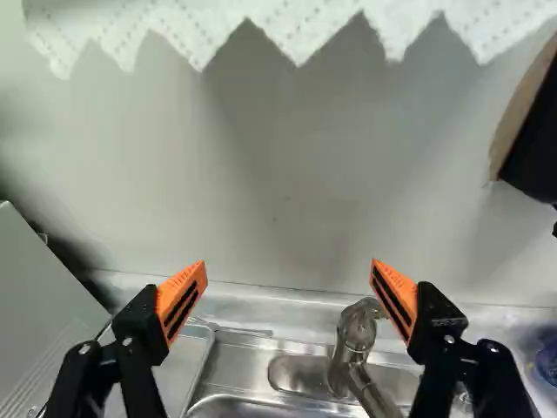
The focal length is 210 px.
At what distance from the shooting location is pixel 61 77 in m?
0.23

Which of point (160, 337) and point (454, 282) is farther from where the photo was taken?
point (454, 282)

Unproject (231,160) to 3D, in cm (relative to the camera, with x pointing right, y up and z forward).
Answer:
(-7.0, 7.4, 26.9)

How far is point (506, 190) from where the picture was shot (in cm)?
24.6

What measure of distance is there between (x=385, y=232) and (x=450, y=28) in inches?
8.99

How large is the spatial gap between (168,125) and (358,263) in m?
0.34

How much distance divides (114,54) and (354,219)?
0.34 m

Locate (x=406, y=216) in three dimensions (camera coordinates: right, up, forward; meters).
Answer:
(0.165, 0.002, 0.284)

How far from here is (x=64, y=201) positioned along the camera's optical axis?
1.161ft

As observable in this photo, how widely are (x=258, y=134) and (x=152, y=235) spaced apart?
27.6 centimetres

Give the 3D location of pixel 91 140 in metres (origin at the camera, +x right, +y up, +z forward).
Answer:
(-0.263, 0.105, 0.278)

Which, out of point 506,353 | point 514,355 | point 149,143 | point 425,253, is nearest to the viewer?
point 506,353

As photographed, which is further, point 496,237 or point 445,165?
point 496,237

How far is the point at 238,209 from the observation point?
0.31 meters

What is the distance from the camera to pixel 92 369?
0.10 meters

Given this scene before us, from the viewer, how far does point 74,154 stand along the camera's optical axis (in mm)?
295

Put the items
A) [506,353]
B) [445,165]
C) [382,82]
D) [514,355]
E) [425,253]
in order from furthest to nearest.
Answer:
1. [514,355]
2. [425,253]
3. [445,165]
4. [382,82]
5. [506,353]

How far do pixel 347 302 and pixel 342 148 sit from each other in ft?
0.93

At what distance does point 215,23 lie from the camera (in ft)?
0.62

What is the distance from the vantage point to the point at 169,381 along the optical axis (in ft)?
1.21

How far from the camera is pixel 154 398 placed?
8.1 centimetres

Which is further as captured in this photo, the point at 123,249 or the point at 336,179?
the point at 123,249

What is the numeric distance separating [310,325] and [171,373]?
10.67 inches
